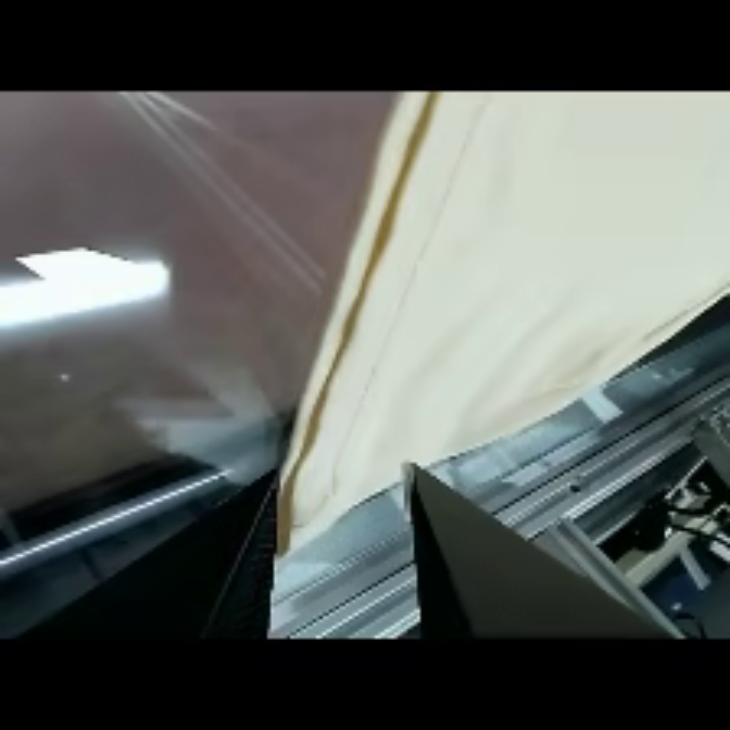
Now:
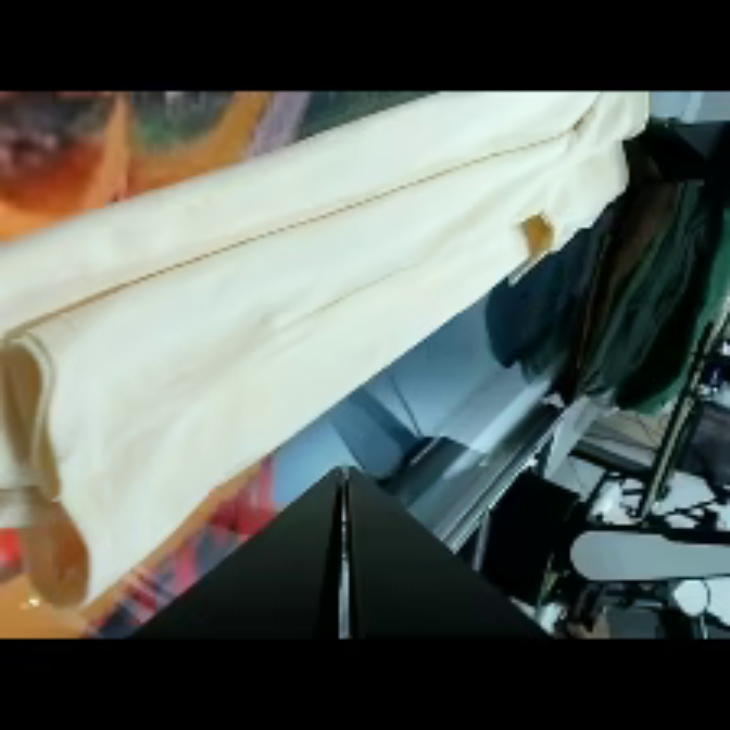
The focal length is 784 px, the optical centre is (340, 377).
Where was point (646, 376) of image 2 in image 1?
out of view
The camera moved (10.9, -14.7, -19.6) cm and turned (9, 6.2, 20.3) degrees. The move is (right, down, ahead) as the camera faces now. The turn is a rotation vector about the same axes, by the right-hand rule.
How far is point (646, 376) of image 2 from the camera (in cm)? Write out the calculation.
Match in image 1: out of view, so can't triangulate
Estimated depth ≈ 95.2 cm
